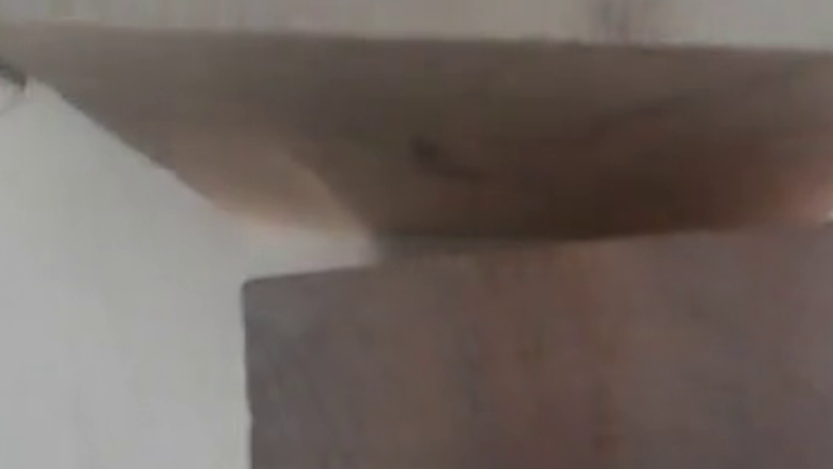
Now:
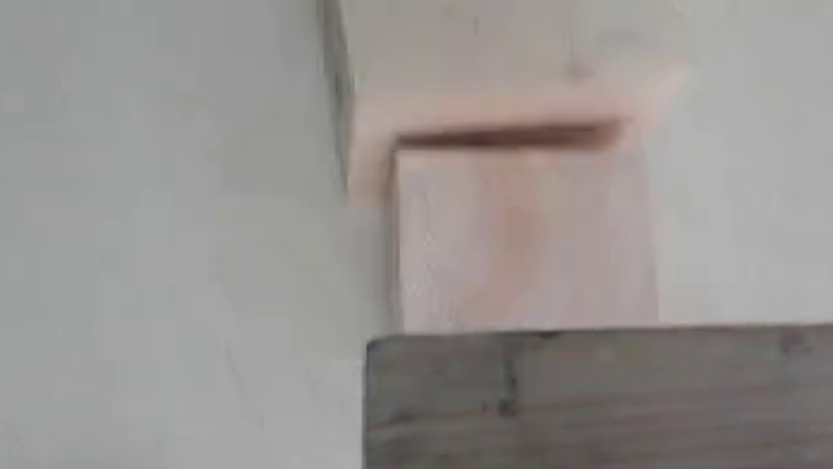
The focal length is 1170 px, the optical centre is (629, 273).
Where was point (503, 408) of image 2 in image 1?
moved
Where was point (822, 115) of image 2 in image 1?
out of view
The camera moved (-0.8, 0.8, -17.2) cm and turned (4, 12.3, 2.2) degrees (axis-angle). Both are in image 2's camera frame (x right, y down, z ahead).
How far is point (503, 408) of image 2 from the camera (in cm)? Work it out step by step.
Match in image 1: it moved, so can't triangulate
Depth ≈ 10.4 cm
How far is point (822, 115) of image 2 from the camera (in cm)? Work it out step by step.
Match in image 1: out of view, so can't triangulate
Depth ≈ 36.9 cm
